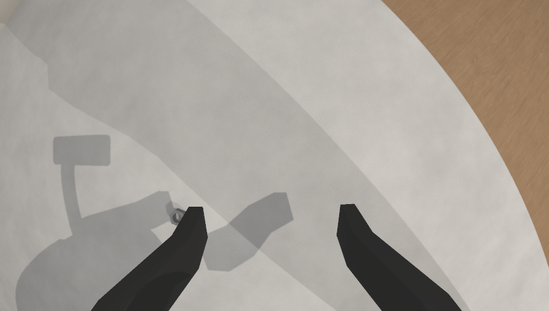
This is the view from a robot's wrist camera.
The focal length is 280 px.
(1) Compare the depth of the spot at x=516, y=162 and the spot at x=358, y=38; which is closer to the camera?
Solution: Looks like the spot at x=358, y=38.
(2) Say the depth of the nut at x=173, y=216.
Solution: About 21.6 cm.
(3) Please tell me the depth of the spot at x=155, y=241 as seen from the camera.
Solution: That's 22.2 cm.
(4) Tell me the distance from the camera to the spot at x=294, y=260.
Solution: 21.5 cm or so.
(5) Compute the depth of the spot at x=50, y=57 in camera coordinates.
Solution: The spot at x=50, y=57 sits about 22.7 cm away.
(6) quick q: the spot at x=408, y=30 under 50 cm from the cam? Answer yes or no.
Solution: Yes
